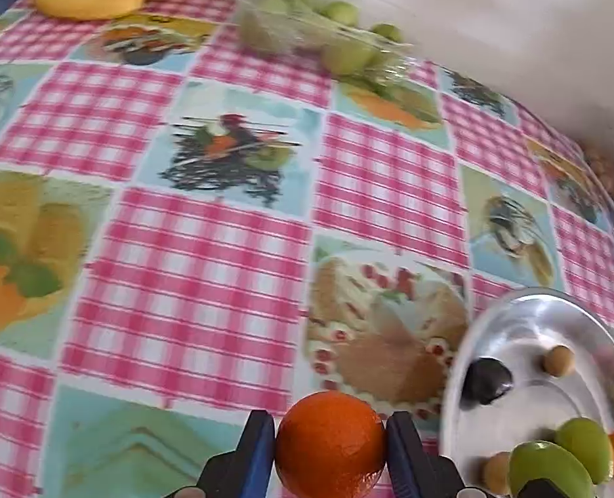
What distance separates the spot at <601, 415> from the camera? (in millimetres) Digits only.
248
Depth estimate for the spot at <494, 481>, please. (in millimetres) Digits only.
186
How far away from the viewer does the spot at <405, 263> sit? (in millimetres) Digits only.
267
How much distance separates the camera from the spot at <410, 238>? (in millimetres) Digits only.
282
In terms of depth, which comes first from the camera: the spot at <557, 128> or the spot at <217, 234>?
spot at <217, 234>
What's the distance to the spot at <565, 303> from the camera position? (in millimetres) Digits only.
253
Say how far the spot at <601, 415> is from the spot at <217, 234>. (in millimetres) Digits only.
329
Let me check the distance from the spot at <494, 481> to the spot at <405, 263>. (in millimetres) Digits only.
153
